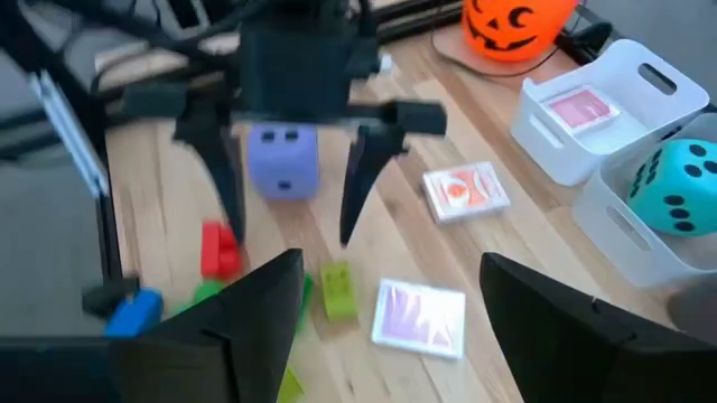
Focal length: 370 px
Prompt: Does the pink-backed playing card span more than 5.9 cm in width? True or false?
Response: true

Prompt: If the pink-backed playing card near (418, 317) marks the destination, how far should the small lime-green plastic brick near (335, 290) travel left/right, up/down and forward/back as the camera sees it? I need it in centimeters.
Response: 8.7 cm right, then 2.4 cm down, then 1.6 cm back

